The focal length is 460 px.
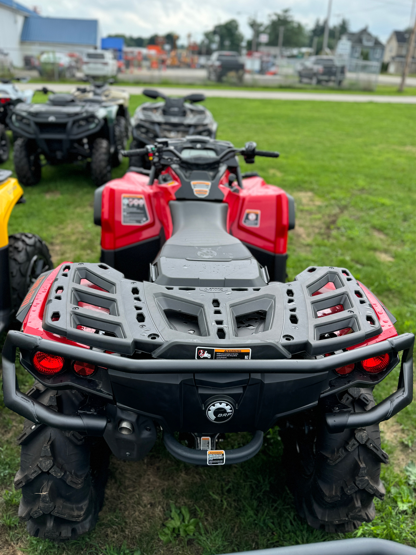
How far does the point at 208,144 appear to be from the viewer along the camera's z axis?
3.38 metres

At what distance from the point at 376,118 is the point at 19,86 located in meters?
14.7

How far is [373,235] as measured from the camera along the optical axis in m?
5.50

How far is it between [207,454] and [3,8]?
172 ft

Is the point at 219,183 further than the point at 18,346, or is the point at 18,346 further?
the point at 219,183

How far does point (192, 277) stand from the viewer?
76.7 inches

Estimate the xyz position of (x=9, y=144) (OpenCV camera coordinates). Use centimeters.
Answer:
(-347, -231, 803)

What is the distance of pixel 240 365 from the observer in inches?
58.2

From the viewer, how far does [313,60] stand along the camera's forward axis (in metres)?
29.7

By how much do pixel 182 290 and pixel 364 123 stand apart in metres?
13.0

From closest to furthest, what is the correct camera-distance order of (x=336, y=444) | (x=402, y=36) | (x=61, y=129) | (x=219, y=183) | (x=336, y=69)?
(x=336, y=444) < (x=219, y=183) < (x=61, y=129) < (x=336, y=69) < (x=402, y=36)

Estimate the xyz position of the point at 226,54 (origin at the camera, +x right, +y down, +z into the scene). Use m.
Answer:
(1.42, -16.92, 34.88)

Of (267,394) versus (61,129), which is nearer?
(267,394)

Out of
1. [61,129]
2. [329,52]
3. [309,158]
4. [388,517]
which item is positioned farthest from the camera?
[329,52]

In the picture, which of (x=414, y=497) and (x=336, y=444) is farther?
(x=414, y=497)

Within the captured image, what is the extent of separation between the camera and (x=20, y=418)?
2693 mm

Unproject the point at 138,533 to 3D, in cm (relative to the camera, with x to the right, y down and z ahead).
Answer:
(-32, 117, 211)

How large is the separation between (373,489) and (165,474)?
1.06 meters

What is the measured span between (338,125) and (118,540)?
40.8ft

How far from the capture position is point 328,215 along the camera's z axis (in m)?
6.06

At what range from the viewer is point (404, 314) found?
393 centimetres

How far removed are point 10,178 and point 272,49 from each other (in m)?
67.7

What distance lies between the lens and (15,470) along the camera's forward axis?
2337 millimetres
